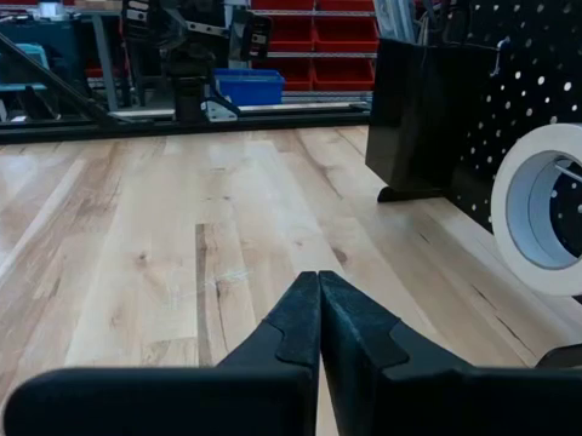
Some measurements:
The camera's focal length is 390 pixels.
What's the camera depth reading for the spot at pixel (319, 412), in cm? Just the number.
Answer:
23.5
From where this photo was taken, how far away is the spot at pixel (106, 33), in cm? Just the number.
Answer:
226.6
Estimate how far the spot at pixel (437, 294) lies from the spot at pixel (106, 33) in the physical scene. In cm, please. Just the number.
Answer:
255.9
